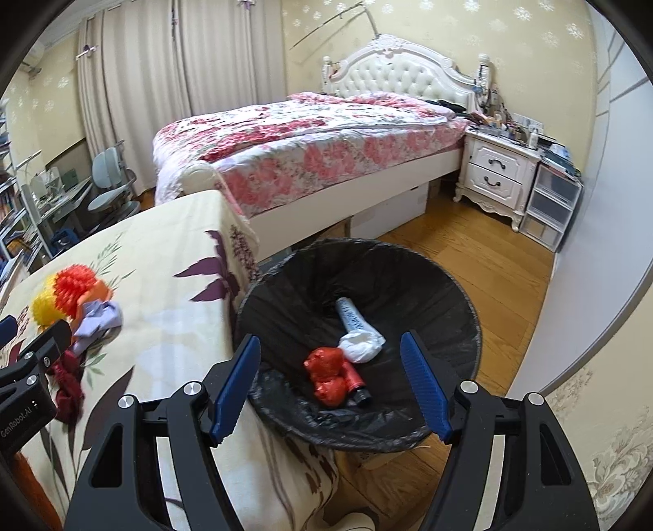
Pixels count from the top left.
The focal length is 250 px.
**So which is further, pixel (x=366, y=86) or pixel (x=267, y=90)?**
pixel (x=267, y=90)

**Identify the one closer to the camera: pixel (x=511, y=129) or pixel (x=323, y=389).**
pixel (x=323, y=389)

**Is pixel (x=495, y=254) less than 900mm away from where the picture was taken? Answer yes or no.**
no

